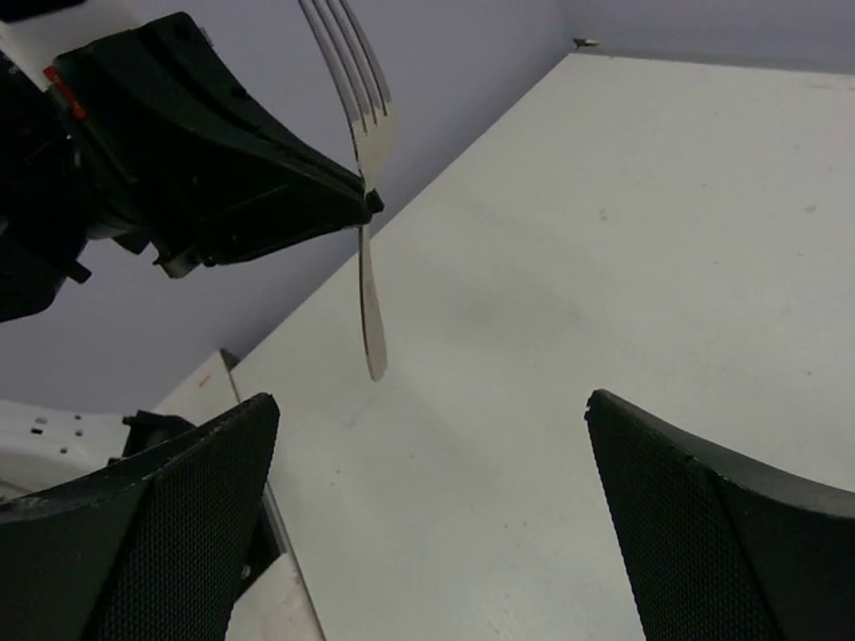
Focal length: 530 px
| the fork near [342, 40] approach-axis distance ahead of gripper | 98 millimeters |
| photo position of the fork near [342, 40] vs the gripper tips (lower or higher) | Higher |
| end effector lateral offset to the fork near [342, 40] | Left 30 millimeters |
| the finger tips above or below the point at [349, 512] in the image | Above |
